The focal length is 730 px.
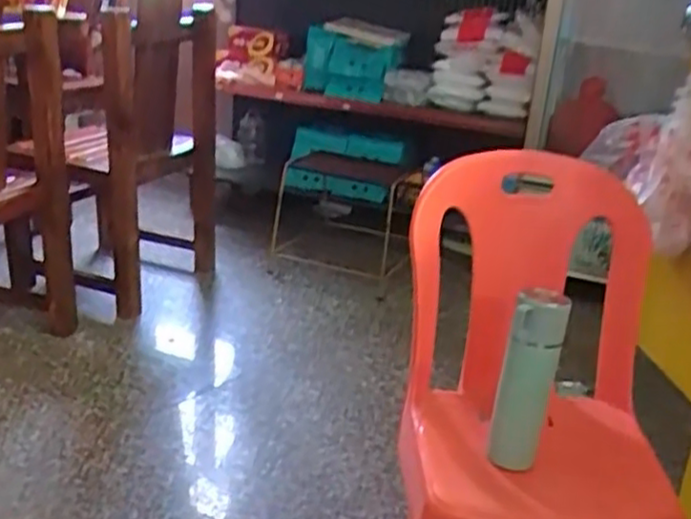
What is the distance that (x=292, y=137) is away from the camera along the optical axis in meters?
2.549

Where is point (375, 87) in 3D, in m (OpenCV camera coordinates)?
(0.103, -0.588, 2.488)

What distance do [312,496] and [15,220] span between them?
114.4 cm

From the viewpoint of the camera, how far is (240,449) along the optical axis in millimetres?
1406

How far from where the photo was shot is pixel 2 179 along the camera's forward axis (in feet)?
5.104

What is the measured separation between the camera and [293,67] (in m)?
2.556

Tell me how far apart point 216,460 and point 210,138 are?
3.581 feet

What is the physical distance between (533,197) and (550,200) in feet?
0.090

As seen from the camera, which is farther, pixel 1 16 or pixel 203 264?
pixel 203 264

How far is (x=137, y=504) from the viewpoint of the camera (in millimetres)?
1276

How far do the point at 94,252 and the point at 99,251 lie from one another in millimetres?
20

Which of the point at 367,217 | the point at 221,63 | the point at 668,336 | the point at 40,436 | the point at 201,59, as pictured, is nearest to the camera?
the point at 668,336

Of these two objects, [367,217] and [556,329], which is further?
[367,217]

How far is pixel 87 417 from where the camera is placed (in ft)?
4.804

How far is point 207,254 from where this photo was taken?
222.7cm

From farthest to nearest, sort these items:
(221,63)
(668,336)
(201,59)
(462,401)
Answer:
(221,63) → (201,59) → (668,336) → (462,401)

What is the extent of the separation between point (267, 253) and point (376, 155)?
457 mm

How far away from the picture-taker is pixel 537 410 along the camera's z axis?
0.900 metres

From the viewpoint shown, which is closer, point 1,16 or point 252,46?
point 1,16

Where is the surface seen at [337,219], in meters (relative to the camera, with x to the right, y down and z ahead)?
(-0.029, -0.140, 2.574)

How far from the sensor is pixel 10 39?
151.2 centimetres

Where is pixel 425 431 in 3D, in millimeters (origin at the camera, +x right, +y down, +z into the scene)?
(110, 239, 1010)

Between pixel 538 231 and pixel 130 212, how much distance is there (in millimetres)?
1048
